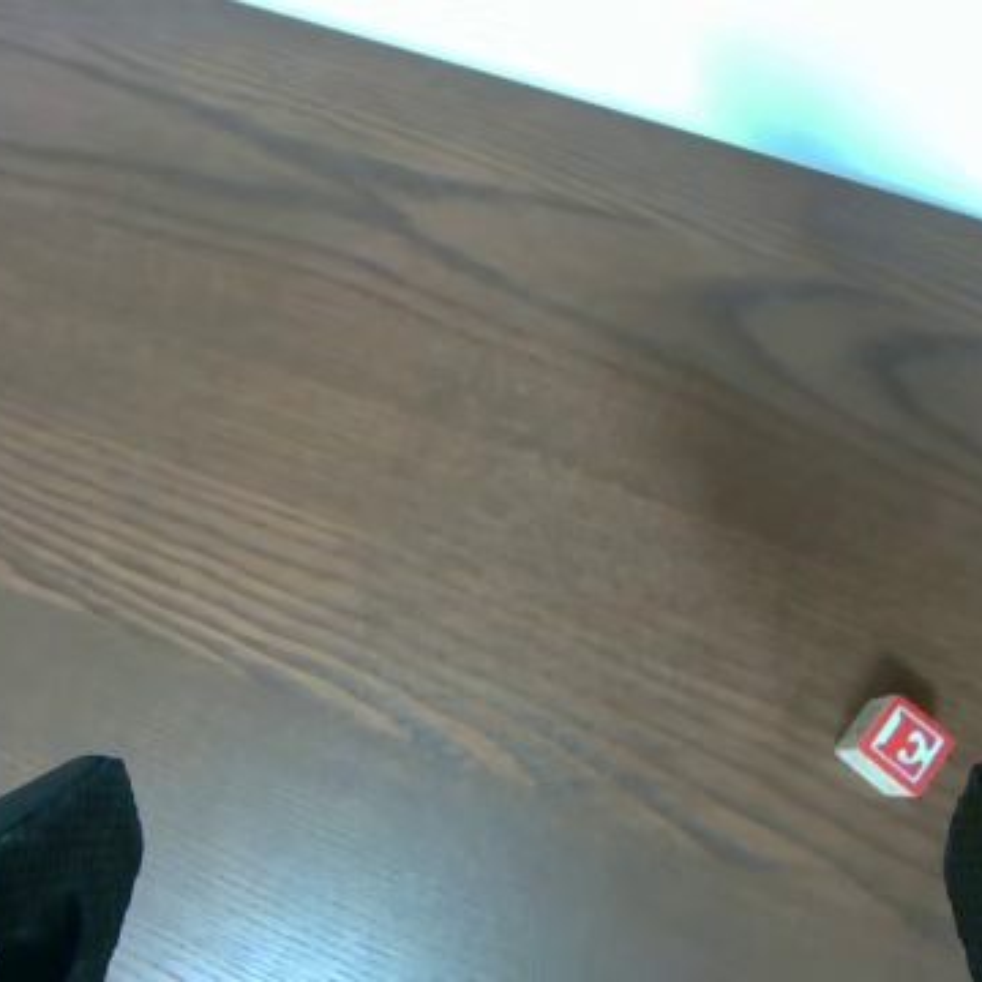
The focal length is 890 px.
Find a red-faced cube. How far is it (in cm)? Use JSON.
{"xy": [896, 746], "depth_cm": 35.9}
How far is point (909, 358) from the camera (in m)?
0.449
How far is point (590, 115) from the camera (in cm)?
49.5
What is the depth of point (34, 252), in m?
0.465
